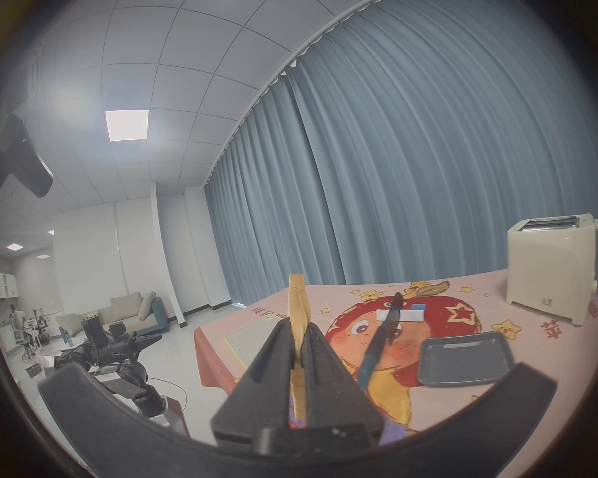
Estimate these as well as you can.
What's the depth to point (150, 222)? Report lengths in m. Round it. roughly 2.80 meters
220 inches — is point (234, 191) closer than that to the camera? yep
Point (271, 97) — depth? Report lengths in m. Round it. roughly 1.48 meters
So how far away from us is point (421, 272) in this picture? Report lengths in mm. roughly 864 millimeters
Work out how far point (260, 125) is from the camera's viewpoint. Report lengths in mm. roughly 1708 millimeters
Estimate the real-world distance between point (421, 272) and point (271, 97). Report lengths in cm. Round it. roughly 223 centimeters
